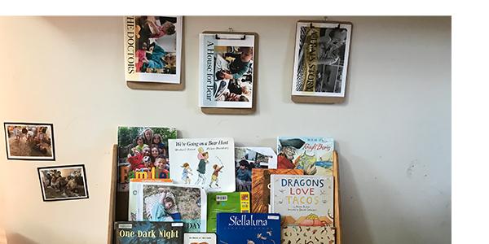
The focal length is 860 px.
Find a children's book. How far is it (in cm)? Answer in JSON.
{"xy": [168, 204], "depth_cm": 319.4}
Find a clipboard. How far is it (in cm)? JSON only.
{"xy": [254, 76], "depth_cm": 322.4}
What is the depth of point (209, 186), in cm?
322.8
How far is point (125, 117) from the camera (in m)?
3.234
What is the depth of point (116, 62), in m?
3.212
